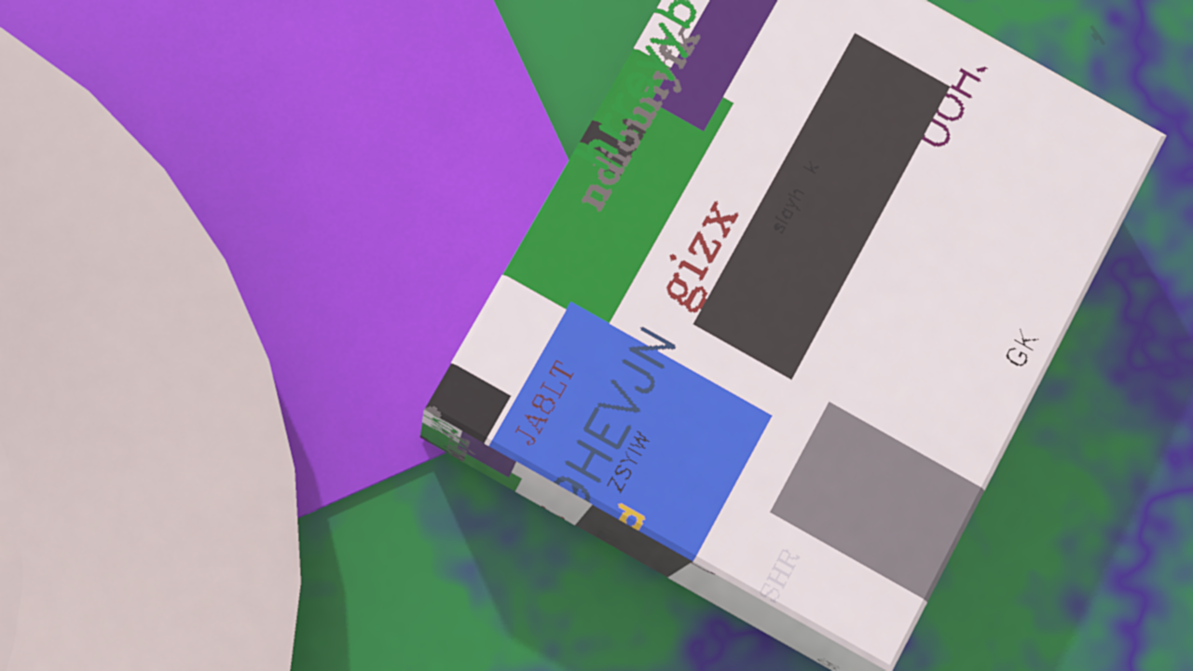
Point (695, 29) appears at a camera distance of 32.4 cm.
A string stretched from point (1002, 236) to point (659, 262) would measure 5.0 cm.
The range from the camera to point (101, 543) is 32.1 cm.
